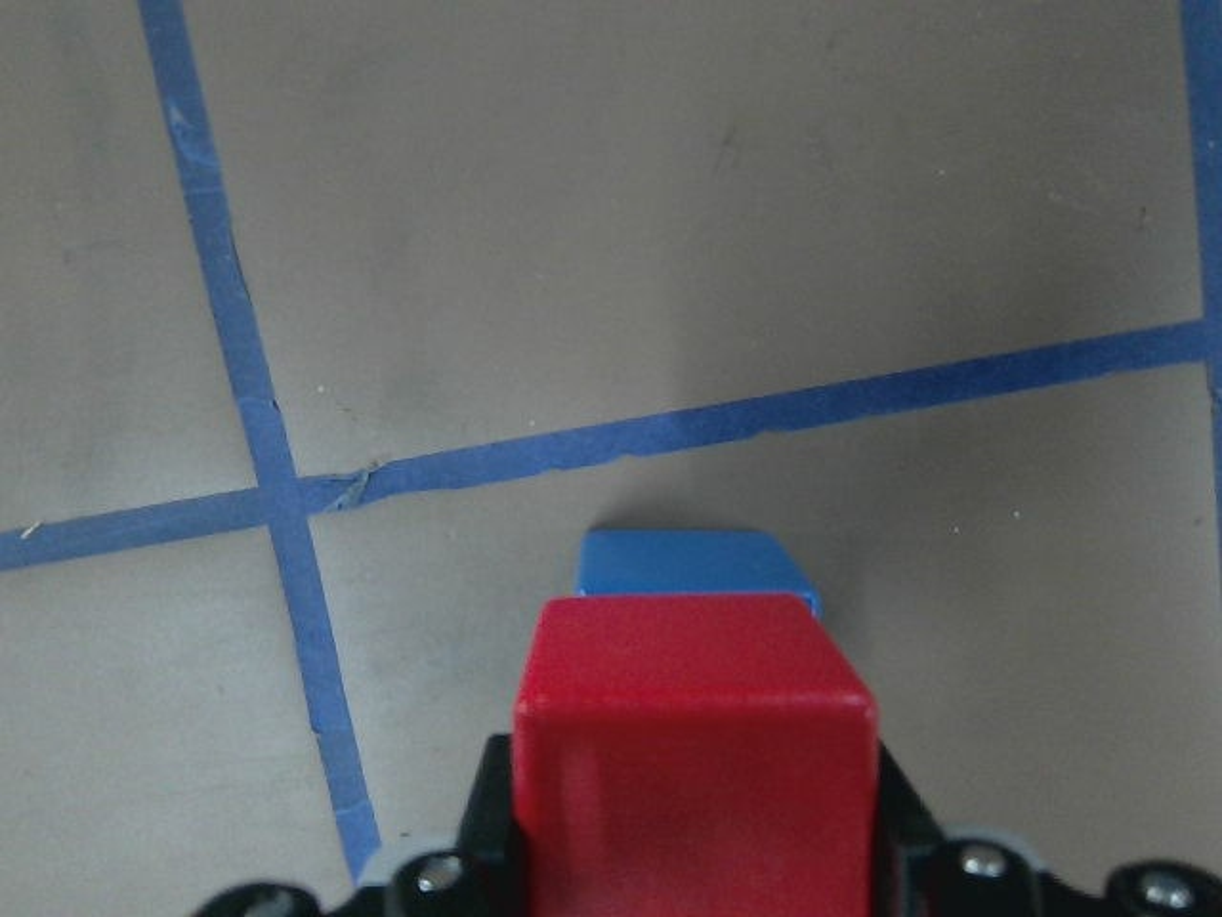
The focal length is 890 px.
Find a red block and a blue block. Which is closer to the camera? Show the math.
Red block: at (697, 730), depth: about 11.7 cm
Blue block: at (625, 562), depth: about 19.8 cm
Comparison: 11.7 < 19.8
Closer: red block
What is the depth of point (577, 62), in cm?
20.7
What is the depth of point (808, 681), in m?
0.124
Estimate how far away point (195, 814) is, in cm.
23.7
